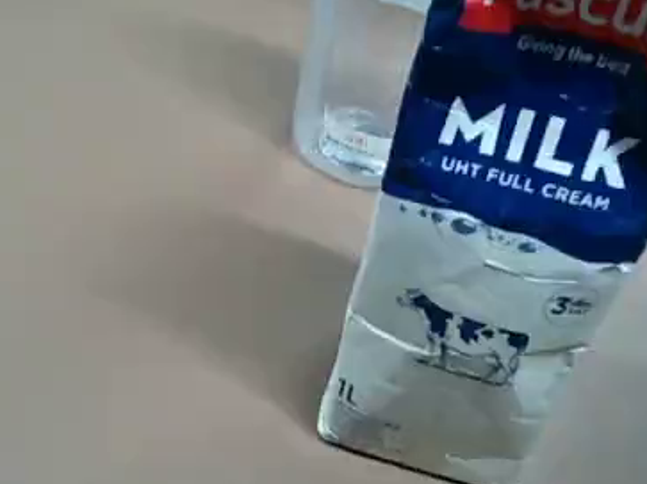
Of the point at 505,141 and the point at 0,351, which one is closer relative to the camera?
the point at 505,141

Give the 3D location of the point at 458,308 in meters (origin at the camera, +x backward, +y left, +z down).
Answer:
(-0.194, -0.038, 0.019)

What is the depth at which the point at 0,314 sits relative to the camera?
0.269 m

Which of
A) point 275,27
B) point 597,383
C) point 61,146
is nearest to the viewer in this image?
point 597,383

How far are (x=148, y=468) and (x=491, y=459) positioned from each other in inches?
4.53

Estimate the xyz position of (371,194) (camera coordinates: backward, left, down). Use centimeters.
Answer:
(-37.5, -2.6, -2.5)

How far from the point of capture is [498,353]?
0.199 metres

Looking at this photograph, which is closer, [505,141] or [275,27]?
[505,141]

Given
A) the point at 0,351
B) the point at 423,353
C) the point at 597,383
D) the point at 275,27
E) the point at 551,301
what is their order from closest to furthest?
the point at 551,301, the point at 423,353, the point at 0,351, the point at 597,383, the point at 275,27

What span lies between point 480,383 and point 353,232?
0.151 meters

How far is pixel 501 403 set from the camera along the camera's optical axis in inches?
8.31

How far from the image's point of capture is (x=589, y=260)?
0.573 ft

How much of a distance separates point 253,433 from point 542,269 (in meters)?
0.121

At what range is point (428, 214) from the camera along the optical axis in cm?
18.0

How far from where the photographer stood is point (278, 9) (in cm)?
55.1

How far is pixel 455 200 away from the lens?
17.6 cm

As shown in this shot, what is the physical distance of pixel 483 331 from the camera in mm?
196

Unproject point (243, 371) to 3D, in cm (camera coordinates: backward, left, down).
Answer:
(-26.6, 3.1, 5.0)

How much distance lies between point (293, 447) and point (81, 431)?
7.3cm

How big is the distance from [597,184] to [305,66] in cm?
22.8

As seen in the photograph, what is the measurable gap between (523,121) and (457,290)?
0.052m

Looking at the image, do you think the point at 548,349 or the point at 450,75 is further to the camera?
the point at 548,349

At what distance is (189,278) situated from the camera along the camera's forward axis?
302mm
